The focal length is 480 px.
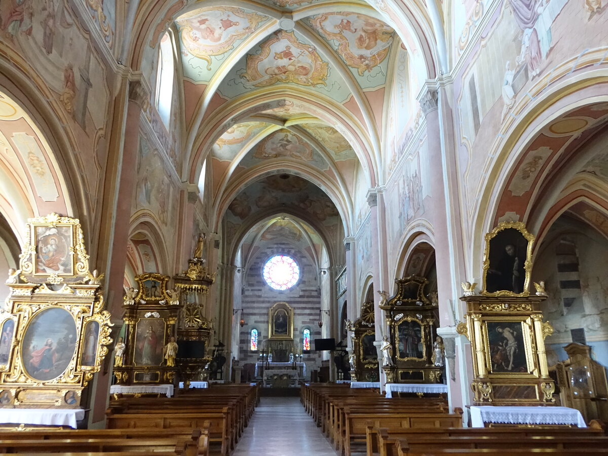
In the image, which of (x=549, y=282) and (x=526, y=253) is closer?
(x=526, y=253)

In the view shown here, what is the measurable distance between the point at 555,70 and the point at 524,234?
110 inches

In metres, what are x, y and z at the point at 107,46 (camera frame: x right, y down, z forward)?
(-3.69, -3.40, 9.07)

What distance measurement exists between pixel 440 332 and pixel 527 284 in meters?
1.96

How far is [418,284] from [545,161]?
6675 mm

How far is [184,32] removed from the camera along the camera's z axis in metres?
14.2

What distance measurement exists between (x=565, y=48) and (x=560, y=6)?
57cm

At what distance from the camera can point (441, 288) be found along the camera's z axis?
955 centimetres

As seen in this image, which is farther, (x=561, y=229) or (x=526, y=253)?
(x=561, y=229)

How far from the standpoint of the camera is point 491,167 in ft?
26.2

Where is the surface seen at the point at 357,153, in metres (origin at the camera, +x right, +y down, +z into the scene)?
(1.94, -2.69, 17.39)

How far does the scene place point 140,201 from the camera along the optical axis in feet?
37.6

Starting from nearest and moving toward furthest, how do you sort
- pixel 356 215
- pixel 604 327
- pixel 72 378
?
pixel 72 378
pixel 604 327
pixel 356 215

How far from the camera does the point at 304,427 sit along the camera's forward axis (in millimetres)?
12867

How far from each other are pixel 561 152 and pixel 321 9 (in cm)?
859

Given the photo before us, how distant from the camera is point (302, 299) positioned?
37.3 m

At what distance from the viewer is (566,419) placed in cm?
708

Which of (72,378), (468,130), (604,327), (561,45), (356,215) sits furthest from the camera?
(356,215)

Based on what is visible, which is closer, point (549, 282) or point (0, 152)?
point (0, 152)

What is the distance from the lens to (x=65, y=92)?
7.38 m

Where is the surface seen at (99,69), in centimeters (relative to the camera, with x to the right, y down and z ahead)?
(-371, -288, 879)

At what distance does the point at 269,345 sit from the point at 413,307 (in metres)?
23.5

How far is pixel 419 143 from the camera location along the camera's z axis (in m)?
12.2
